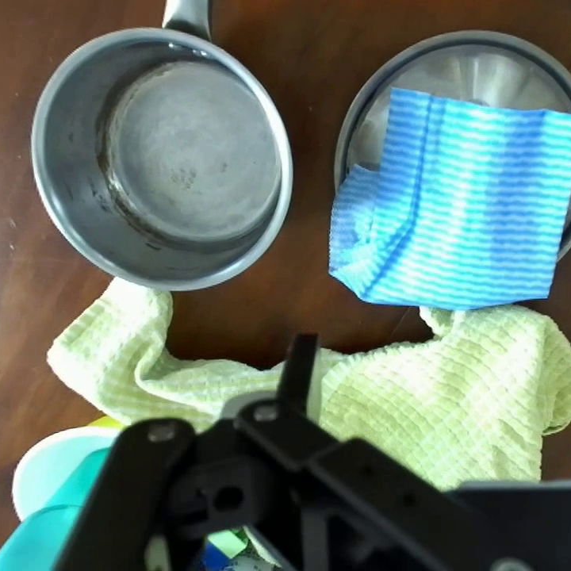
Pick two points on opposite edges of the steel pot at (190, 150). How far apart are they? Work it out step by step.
True size ≈ 15.1 cm
Edge pixels: (99, 36), (222, 281)
Size in the image = √((222 − 99)² + (281 − 36)²) = 274 px
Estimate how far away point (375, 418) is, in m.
0.460
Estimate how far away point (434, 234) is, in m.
0.394
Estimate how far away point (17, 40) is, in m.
0.400
